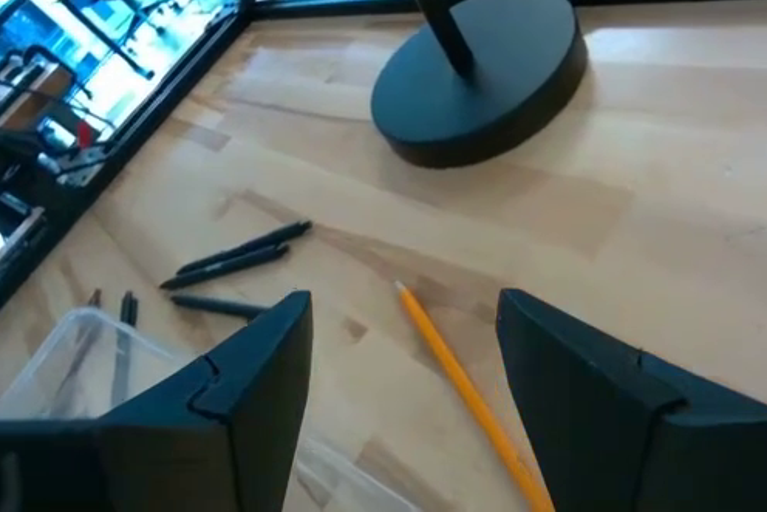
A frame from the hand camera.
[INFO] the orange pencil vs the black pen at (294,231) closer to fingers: the orange pencil
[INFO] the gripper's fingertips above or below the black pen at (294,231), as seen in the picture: below
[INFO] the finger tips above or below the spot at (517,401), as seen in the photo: above
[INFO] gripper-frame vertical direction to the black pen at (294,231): down
